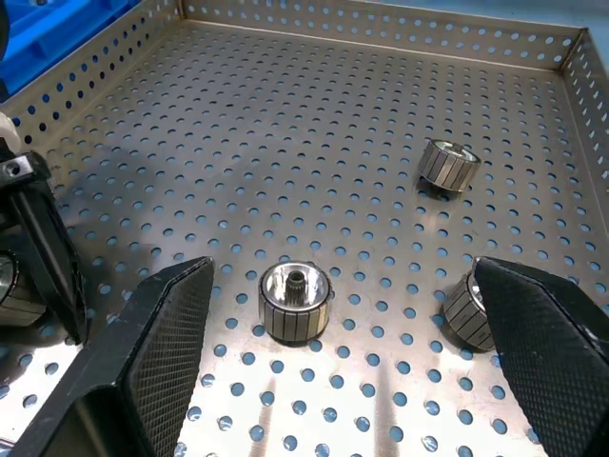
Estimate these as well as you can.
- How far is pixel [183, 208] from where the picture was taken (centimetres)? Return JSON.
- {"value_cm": 25.2}
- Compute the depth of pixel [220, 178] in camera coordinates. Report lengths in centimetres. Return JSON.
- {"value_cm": 27.1}
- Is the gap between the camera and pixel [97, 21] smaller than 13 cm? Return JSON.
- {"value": false}
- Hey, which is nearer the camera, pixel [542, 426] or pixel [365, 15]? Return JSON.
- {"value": "pixel [542, 426]"}
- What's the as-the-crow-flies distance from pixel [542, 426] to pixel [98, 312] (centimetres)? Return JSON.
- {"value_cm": 20.3}
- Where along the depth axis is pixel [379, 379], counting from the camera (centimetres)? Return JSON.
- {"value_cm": 18.3}
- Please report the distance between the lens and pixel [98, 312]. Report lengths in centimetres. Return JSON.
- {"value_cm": 20.2}
